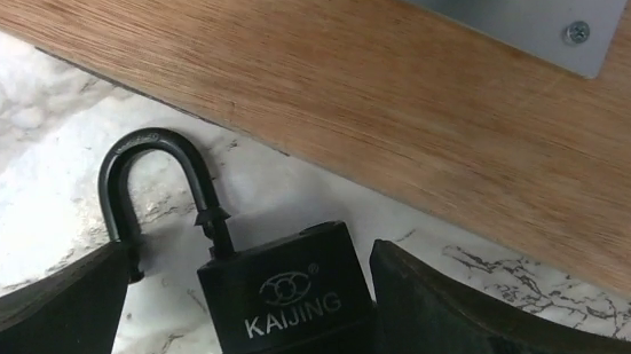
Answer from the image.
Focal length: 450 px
<question>Looking down from my wrist, is the wooden board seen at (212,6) off to my left? (yes/no)</question>
<answer>Yes.</answer>
<question>How far is it, along the gripper's heading, from the fingertips to the wooden board (centimetres)? A rough figure will do.</question>
<answer>Looking down the gripper's axis, the fingertips are behind the wooden board by 6 centimeters.</answer>
<question>Left or right: where is the black padlock seen at (291,306) relative to the jaws?</question>
<answer>The lateral correction needed for the black padlock seen at (291,306) is to the right.</answer>
<question>Give the depth of the black padlock seen at (291,306) relative to the camera. (in centimetres) A rough figure will do.</question>
<answer>The camera sees the black padlock seen at (291,306) at a depth of 14 centimeters.</answer>
